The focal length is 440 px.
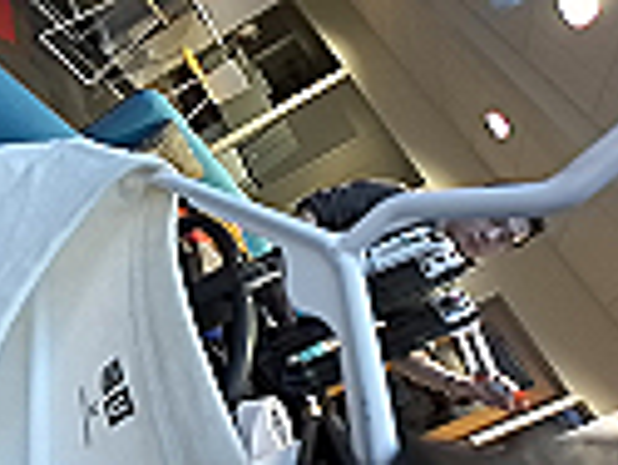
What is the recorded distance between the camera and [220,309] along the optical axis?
0.80 m

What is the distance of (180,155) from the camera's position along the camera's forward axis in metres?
1.74

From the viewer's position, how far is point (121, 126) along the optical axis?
1.62 metres

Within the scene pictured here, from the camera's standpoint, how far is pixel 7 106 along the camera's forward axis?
700mm

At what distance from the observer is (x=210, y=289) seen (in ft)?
2.63
